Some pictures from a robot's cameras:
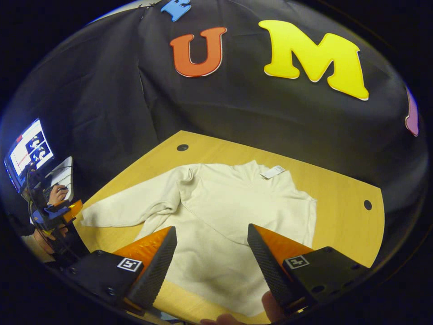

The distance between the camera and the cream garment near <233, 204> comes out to 415 mm.
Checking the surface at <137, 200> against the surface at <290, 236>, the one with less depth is the surface at <290, 236>.
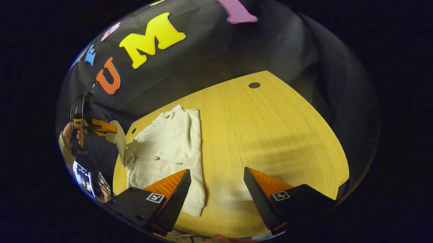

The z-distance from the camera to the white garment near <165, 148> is 353 mm.
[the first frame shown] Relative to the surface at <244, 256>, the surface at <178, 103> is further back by 473 mm.
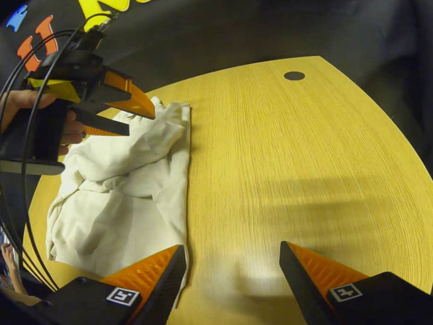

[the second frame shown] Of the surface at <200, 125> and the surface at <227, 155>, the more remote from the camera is the surface at <200, 125>.
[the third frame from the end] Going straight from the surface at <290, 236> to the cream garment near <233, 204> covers 201 mm.
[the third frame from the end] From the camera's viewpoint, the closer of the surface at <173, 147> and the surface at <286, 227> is the surface at <286, 227>.
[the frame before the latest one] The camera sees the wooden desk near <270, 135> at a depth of 276 mm.
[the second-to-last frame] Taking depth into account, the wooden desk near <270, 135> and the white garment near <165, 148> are 351 mm apart.
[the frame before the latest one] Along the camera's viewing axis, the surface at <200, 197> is 216 mm out.
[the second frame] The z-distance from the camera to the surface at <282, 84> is 402 mm.
